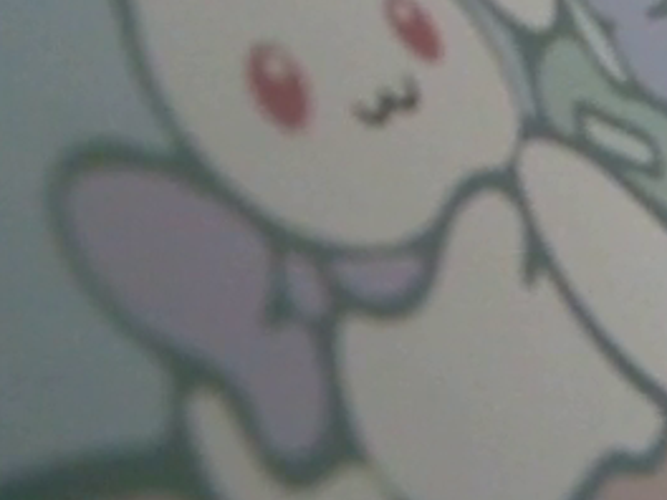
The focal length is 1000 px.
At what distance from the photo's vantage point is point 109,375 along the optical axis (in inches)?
2.13

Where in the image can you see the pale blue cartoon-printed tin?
(337, 152)

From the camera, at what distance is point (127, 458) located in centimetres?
5.4

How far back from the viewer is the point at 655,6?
85 millimetres

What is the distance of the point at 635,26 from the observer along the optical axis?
83 mm

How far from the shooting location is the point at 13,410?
0.051 metres

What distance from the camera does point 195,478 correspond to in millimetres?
55

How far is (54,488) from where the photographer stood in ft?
0.170

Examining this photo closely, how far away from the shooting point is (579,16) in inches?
3.13
